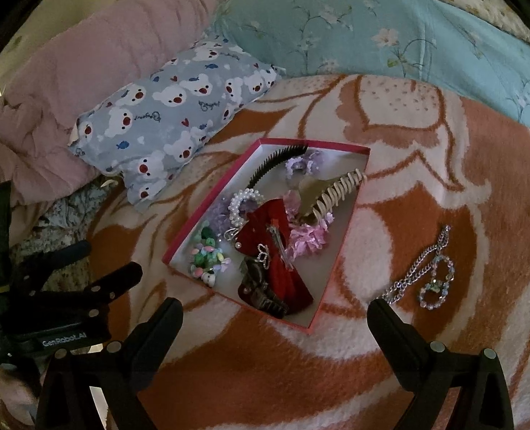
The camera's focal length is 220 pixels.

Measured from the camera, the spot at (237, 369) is 18 centimetres away.
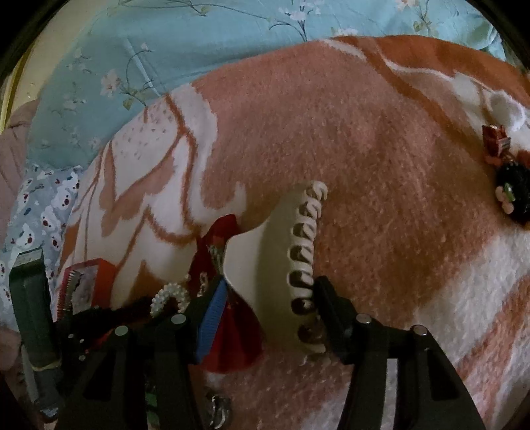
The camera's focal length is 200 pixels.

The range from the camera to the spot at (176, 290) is 17 centimetres.
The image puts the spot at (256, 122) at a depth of 21 centimetres.
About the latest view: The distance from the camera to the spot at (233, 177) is 20 centimetres.
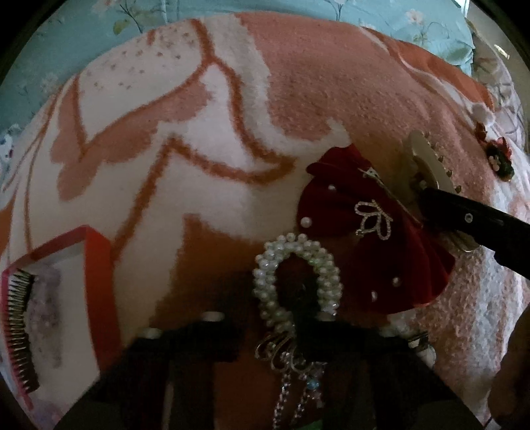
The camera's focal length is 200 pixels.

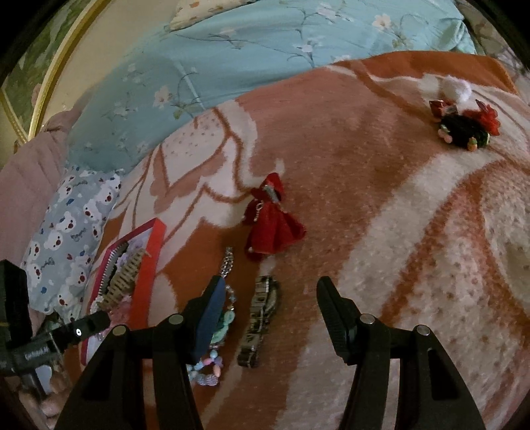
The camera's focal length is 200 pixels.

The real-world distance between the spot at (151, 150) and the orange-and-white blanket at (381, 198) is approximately 59 centimetres.
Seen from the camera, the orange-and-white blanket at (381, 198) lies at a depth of 16 centimetres.
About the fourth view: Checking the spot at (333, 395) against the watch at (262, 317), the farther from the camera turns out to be the watch at (262, 317).
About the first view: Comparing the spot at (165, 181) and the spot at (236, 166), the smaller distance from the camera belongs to the spot at (236, 166).
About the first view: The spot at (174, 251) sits 30 centimetres from the camera.
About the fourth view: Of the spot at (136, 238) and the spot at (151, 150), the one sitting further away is the spot at (151, 150).
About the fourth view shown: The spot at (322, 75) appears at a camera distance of 31 centimetres.
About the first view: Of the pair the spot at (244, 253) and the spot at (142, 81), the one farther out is the spot at (142, 81).
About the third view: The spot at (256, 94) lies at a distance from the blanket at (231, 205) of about 9 centimetres.
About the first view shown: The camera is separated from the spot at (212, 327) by 22 centimetres.
